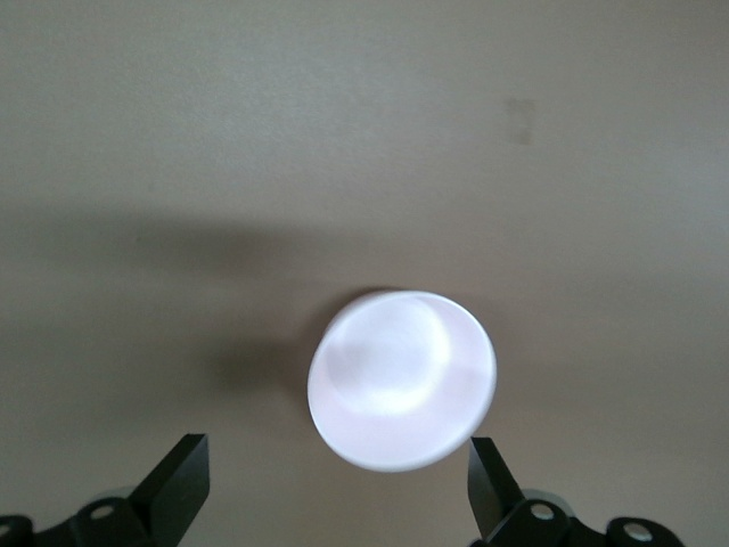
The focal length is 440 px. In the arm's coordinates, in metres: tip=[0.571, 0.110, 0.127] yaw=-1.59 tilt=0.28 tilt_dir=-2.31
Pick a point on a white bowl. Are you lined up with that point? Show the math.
White bowl: pixel (403, 370)
Spot straight below the gripper: (310, 323)
Offset right in the picture ≈ 0.061 m
Offset up in the picture ≈ -0.037 m
Picture right, in the arm's axes = (cos(yaw), sin(yaw)) = (cos(-1.59), sin(-1.59)) = (-0.019, -1.000)
Picture up, in the arm's axes = (-sin(yaw), cos(yaw)) = (1.000, -0.019)
Move = offset right * picture right + offset up * picture up = 0.061 * (-0.019, -1.000) + (-0.037) * (1.000, -0.019) = (-0.038, -0.060) m
Goal = tip + move = (0.571, 0.110) + (-0.038, -0.060) = (0.533, 0.050) m
Length of the move = sqrt((-0.038)^2 + (-0.060)^2) = 0.071 m
Lined up (within 0.02 m)? 0.071 >= 0.02, so no
